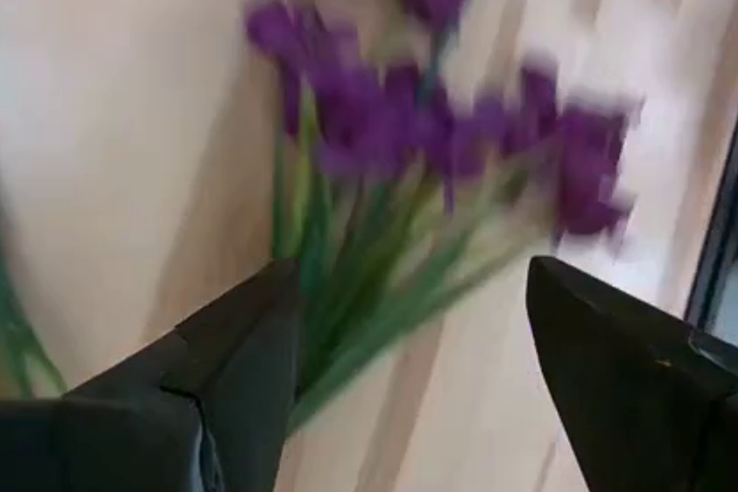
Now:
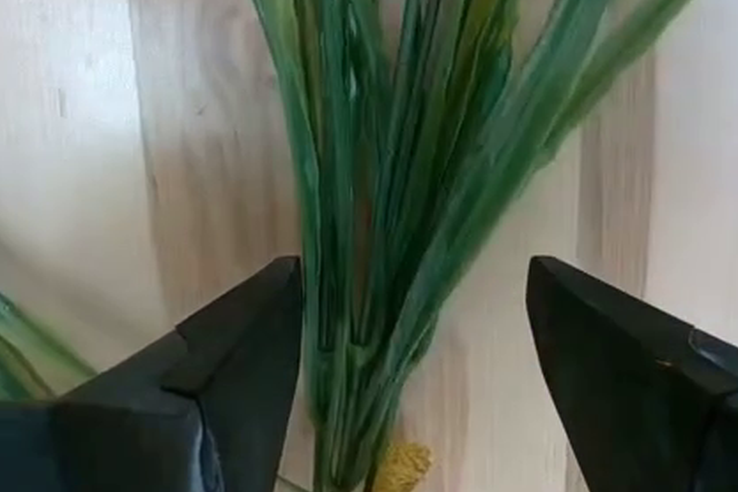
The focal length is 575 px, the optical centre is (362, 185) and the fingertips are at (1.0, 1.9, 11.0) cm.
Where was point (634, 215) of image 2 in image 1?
[413, 403]
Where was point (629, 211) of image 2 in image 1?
[411, 401]
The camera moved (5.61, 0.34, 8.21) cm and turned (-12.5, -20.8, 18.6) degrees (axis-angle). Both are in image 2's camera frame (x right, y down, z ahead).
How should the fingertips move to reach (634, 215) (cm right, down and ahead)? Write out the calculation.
Same point in image 1: (413, 403)
Lens distortion: small
With the camera's turn undone = (413, 403) rotated by (12.5, 20.8, -18.6) degrees = (683, 223)
Shift in x = 683 - 634 = 49 px
Pixels from centre = 683 - 362 = 321 px
Depth = (focal length * move right - pixels from centre * move ahead) / shift = (575 * 5.61 - 321 * 8.21) / 49 = (3225.75 - 2635.41) / 49 = 590.34 / 49 = 12.0 cm
Right of the camera = (x - centre x) * depth / focal length = (634 - 362) * 12.0 / 575 = 5.7 cm
Down from the camera = (y - centre y) * depth / focal length = (215 - 185) * 12.0 / 575 = 0.6 cm
Offset = (right, down, depth) - fingertips = (5.7, 0.6, 12.0) - (1.0, 1.9, 11.0) = (4.7, -1.3, 1.0) cm
Between the fingers? maybe
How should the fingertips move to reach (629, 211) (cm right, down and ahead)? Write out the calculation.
Same point in image 1: (411, 401)
Lens distortion: small
With the camera's turn undone = (411, 401) rotated by (12.5, 20.8, -18.6) degrees = (680, 221)
Shift in x = 680 - 629 = 51 px
Pixels from centre = 680 - 362 = 318 px
Depth = (focal length * move right - pixels from centre * move ahead) / shift = (575 * 5.61 - 318 * 8.21) / 51 = (3225.75 - 2610.78) / 51 = 614.97 / 51 = 12.1 cm
Right of the camera = (x - centre x) * depth / focal length = (629 - 362) * 12.1 / 575 = 5.6 cm
Down from the camera = (y - centre y) * depth / focal length = (211 - 185) * 12.1 / 575 = 0.5 cm
Offset = (right, down, depth) - fingertips = (5.6, 0.5, 12.1) - (1.0, 1.9, 11.0) = (4.6, -1.4, 1.1) cm
Between the fingers? no
